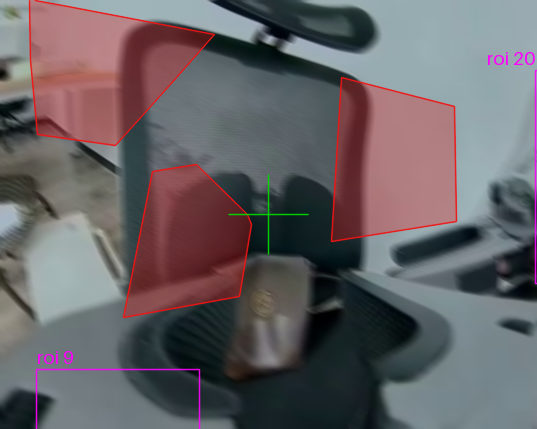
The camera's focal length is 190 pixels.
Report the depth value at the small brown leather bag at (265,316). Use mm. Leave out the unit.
305
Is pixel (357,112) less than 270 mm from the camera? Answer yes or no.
No.
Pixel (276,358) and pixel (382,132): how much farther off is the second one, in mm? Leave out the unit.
249
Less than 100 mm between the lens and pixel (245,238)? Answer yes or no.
No.
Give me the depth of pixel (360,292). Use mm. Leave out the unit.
73
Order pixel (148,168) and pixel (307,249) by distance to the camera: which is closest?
pixel (148,168)
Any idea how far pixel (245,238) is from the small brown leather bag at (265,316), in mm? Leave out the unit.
131
